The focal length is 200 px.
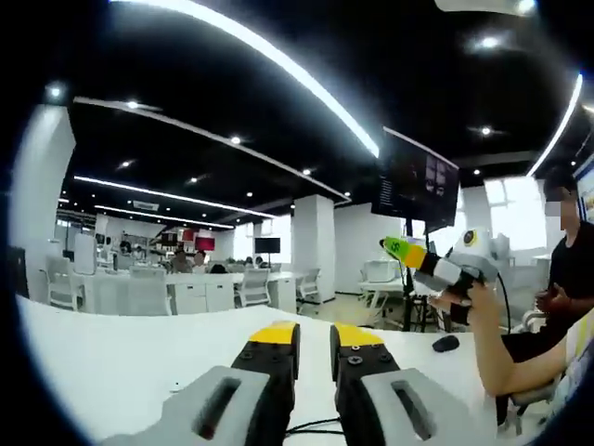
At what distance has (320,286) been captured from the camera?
413.9cm

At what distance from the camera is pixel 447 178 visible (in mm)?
803

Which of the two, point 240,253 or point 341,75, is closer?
point 341,75

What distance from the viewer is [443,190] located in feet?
2.621

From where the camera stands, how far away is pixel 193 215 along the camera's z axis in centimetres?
573.3

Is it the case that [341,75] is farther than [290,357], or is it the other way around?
[341,75]

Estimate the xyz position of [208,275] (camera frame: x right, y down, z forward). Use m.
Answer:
(-1.663, 0.737, 2.807)

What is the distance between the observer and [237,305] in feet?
8.104

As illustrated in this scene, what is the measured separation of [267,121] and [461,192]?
174.00 inches

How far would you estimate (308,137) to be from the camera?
2.822m

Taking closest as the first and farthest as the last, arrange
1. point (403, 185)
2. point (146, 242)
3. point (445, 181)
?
point (403, 185) < point (445, 181) < point (146, 242)

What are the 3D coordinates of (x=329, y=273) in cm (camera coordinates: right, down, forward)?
(43.1, 100.4, 442.2)

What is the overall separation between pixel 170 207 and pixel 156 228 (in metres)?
1.063

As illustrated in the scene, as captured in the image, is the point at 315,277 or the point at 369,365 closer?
the point at 369,365

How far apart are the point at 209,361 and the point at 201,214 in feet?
21.061

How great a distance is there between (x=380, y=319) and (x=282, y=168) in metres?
3.185

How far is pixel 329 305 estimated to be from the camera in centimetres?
388.3

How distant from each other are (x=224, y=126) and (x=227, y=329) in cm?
272.9

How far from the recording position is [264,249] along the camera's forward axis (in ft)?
13.539

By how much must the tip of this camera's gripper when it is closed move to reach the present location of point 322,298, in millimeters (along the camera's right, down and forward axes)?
(252, 1461, 4007)

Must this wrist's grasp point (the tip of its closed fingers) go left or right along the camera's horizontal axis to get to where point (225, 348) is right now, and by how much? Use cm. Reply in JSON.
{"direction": "left", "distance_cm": 27.9}

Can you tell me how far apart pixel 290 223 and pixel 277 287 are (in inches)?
125.61

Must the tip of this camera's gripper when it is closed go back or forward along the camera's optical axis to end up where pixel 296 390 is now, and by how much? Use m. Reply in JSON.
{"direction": "forward", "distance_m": 0.210}

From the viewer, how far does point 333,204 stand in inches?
210.17

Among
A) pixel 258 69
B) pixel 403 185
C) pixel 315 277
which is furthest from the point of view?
pixel 315 277

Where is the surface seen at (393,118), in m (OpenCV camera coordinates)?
(1.125, -1.529, 2.218)

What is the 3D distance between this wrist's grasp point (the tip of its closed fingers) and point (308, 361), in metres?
0.489
